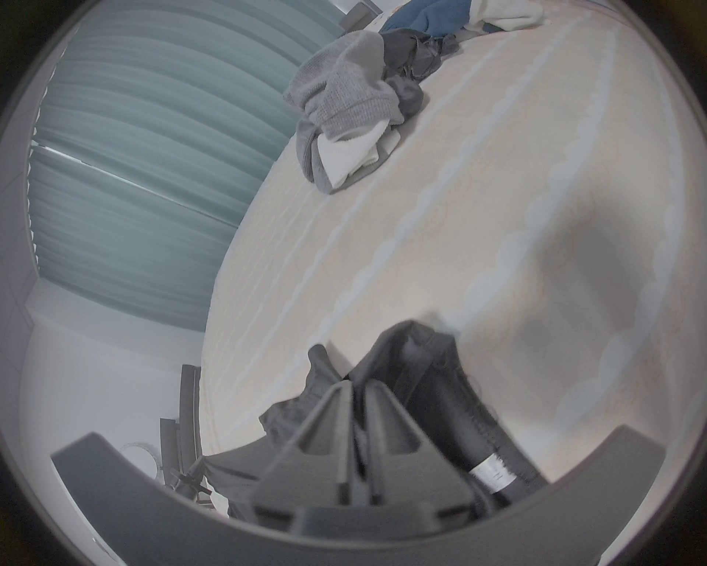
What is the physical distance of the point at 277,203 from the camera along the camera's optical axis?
1.515 feet

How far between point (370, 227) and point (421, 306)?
0.091 m

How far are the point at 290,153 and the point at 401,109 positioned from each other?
61.0cm

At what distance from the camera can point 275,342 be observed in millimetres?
243

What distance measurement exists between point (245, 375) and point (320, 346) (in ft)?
0.775

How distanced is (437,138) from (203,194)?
63.95 inches

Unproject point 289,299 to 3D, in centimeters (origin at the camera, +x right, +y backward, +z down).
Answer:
(-8.4, -24.6, 2.2)

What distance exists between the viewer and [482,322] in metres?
0.090

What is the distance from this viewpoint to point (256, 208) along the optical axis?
742 mm

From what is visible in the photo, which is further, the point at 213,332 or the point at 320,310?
the point at 213,332

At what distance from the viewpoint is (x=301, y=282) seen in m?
0.238

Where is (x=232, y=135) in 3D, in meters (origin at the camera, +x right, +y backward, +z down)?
(-0.797, -0.927, -0.969)

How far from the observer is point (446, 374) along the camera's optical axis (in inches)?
3.32

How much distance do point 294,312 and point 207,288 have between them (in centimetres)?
205.8

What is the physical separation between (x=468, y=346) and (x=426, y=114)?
23.5 centimetres

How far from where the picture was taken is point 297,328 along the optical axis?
0.702 ft

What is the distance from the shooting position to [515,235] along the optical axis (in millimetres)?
87

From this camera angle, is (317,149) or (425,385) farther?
(317,149)

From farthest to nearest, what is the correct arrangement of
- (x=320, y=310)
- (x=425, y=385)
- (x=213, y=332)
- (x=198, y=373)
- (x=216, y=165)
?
(x=198, y=373) → (x=216, y=165) → (x=213, y=332) → (x=320, y=310) → (x=425, y=385)

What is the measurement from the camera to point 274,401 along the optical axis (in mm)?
209

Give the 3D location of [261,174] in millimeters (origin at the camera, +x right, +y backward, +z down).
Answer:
(-664, -1185, -786)

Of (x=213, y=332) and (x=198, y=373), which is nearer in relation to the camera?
(x=213, y=332)

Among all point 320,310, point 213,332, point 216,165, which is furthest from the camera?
point 216,165
